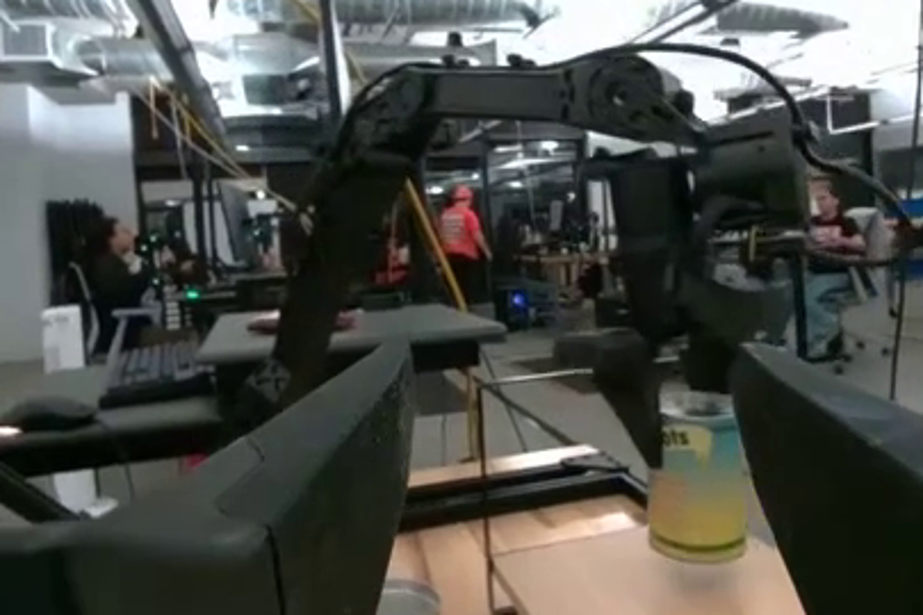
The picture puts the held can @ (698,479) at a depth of 514 millimetres.
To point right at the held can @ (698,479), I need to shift 118 millimetres right and 278 millimetres down.
